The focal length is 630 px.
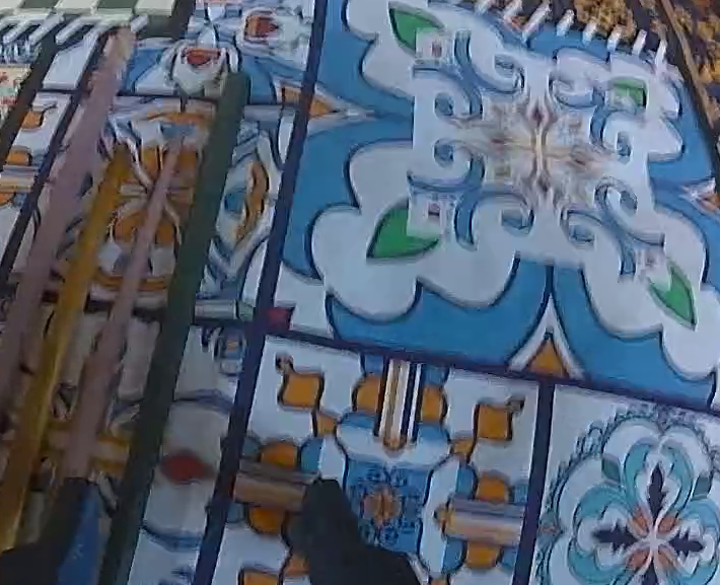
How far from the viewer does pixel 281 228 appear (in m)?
0.15

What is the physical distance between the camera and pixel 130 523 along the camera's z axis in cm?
11.7

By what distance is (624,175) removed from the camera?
0.17 meters

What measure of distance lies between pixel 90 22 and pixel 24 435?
0.444 ft

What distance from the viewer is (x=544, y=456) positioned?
5.24 inches

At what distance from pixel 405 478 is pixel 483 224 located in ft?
0.21

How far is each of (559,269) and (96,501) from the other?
0.12m

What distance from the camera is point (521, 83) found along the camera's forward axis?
17.9 centimetres

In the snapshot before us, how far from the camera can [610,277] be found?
0.15 meters

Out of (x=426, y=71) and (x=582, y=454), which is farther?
(x=426, y=71)

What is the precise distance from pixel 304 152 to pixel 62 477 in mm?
99

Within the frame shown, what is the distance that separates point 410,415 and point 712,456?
0.08 meters

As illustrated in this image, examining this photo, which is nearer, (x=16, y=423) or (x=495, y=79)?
(x=16, y=423)

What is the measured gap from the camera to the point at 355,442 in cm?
13.1

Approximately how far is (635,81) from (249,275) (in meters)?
0.15

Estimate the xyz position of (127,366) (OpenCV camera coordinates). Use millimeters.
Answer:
(-51, 16, 131)

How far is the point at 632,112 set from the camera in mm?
184

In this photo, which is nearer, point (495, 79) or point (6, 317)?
point (6, 317)

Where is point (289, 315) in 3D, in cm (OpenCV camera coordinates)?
(-1.6, 0.5, 14.0)

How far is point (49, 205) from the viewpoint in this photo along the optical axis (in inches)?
5.79

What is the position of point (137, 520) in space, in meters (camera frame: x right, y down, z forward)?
(-0.045, 0.047, 0.117)

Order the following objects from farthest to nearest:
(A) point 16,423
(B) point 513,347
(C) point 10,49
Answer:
(C) point 10,49 > (B) point 513,347 > (A) point 16,423

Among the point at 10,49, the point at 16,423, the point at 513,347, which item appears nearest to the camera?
the point at 16,423
